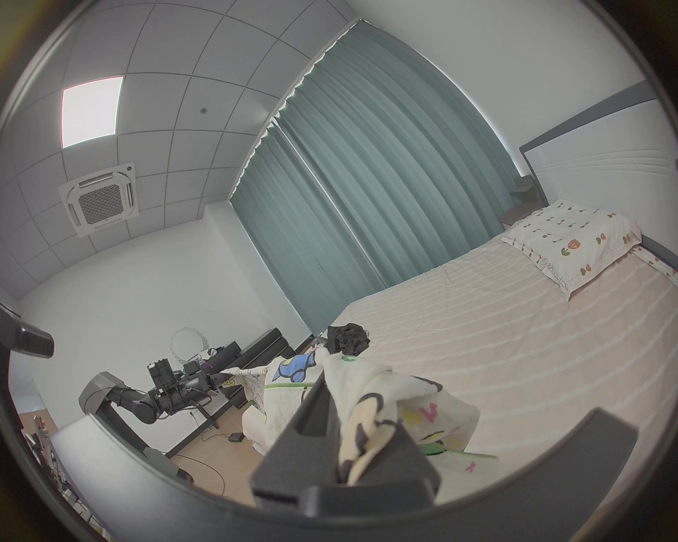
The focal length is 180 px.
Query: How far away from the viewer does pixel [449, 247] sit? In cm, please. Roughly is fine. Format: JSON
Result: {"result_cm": 152}
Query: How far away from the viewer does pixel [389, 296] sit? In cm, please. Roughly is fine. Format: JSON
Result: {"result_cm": 144}
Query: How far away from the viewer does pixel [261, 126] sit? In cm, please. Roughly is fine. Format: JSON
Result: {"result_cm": 191}
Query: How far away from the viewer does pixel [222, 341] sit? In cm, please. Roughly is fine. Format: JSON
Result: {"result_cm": 231}
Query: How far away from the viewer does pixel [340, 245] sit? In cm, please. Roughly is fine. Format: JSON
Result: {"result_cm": 211}
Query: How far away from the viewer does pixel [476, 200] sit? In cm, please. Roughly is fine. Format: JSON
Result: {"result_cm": 126}
